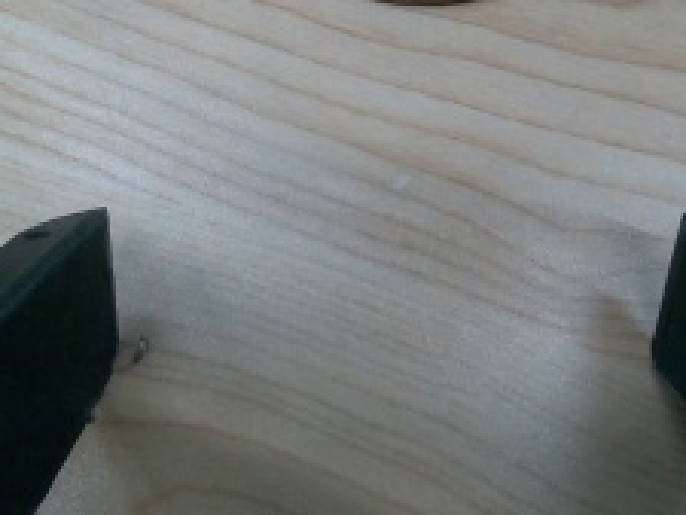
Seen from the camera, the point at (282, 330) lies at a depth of 10.3 cm.
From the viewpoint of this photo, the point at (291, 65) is 12.5 cm away.
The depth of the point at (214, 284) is 10.6 cm.
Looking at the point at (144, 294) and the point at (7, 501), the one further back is the point at (144, 294).
